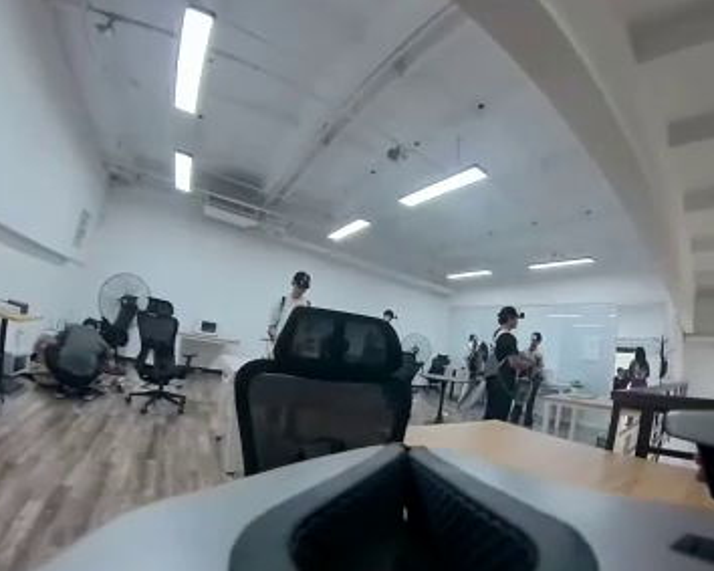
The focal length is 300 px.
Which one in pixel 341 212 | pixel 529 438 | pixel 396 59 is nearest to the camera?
pixel 529 438

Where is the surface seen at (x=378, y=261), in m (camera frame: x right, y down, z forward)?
(0.462, -0.540, 6.720)

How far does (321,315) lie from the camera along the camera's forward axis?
851mm

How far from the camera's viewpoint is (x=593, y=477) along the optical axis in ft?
2.370

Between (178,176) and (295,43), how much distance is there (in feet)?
8.410

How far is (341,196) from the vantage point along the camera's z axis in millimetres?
5599

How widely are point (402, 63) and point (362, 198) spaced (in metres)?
3.188

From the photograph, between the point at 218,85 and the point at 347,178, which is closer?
the point at 218,85

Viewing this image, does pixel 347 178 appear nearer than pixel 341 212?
Yes

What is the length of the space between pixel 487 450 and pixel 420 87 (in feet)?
10.593

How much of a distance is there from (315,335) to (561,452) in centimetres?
114.2

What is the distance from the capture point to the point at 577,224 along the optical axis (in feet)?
15.643

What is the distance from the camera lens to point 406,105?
10.192 ft

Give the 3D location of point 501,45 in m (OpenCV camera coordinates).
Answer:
(0.479, -0.865, 0.851)

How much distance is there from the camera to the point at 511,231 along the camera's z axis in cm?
563.7

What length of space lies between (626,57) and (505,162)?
2.162 m

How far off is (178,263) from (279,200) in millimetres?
2159

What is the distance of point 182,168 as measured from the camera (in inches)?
146.83

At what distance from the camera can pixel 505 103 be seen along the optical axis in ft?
8.962

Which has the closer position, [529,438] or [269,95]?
[529,438]

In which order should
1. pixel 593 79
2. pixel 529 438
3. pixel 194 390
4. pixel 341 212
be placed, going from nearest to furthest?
pixel 593 79 < pixel 529 438 < pixel 194 390 < pixel 341 212

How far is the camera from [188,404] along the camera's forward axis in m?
3.405

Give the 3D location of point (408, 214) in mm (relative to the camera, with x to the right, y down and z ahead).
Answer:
(996, -1406, 5883)
